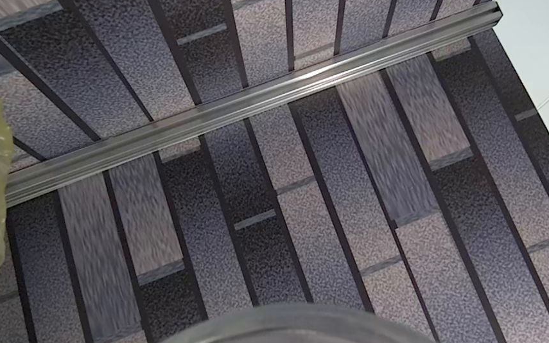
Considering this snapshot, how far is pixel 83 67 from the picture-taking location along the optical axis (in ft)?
1.95

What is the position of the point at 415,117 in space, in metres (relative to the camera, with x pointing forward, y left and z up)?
(0.760, -0.247, 0.084)

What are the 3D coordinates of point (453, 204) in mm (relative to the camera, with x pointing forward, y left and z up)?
(705, -297, -53)

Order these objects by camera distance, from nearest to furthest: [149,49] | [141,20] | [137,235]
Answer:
[141,20], [149,49], [137,235]

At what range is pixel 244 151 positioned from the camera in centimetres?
76.1

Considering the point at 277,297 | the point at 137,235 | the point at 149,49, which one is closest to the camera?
the point at 149,49

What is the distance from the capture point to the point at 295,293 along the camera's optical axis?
67.7 cm

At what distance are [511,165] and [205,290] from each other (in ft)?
1.79

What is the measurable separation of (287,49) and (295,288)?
0.36 m

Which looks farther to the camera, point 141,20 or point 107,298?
point 107,298

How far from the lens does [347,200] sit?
0.72 m

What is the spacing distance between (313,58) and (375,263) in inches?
13.42

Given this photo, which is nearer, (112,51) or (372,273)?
(112,51)

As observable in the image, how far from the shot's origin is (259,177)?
744 mm

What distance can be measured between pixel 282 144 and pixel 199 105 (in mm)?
155

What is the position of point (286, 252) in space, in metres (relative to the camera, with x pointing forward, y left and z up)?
(0.700, -0.020, -0.127)

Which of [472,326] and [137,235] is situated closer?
[472,326]

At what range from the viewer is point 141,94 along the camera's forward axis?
2.245 ft

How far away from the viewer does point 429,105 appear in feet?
2.51

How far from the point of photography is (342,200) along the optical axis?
72.0cm

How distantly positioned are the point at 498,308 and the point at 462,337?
2.84 inches

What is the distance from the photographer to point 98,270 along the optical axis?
71.8 cm

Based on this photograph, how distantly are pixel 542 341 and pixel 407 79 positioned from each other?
460mm
